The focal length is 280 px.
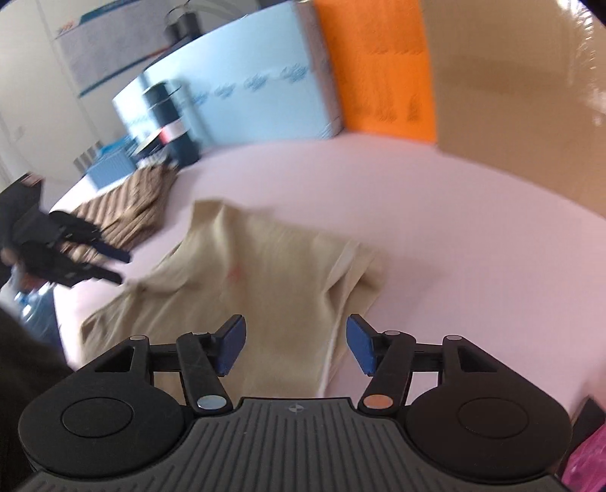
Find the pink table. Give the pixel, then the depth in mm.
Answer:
[454,227], 298 mm

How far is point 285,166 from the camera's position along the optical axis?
0.508 metres

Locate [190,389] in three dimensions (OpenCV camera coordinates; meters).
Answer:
(-0.026, 0.034, 0.062)

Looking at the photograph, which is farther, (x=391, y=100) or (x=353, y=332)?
(x=391, y=100)

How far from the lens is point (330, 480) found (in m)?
0.035

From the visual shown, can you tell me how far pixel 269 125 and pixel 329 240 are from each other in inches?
14.47

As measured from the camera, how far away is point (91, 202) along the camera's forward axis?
0.600 metres

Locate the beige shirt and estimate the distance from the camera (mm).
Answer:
(258, 287), 318 mm

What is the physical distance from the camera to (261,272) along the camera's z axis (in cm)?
33.1

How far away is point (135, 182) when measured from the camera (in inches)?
22.42

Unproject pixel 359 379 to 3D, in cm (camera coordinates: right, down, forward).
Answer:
(5.7, 10.8, 21.9)

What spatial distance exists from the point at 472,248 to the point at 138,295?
44.3 centimetres

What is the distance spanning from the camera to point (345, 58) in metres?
0.413

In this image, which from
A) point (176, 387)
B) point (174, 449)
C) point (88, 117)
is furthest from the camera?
point (88, 117)

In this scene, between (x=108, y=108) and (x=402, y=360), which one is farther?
(x=108, y=108)

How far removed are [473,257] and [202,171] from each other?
1.879 ft

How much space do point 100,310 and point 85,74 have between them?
2.528m

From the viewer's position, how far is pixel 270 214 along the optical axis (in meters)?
0.416

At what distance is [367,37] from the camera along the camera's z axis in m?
0.354
